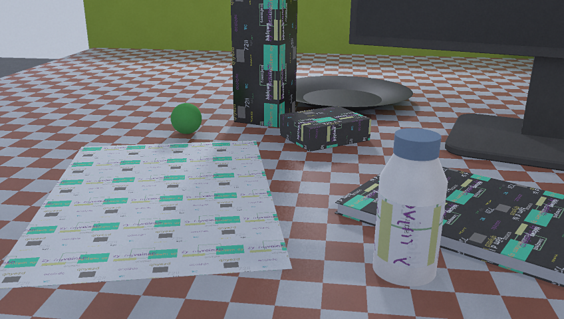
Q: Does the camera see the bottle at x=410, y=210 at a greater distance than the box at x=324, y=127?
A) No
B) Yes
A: A) No
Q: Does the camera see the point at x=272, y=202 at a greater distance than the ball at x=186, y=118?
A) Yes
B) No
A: B) No
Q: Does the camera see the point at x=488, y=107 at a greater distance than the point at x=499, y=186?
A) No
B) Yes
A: B) Yes
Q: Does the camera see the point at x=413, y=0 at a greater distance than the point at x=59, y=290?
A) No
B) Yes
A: B) Yes
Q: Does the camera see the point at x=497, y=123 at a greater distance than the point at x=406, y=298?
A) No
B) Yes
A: B) Yes
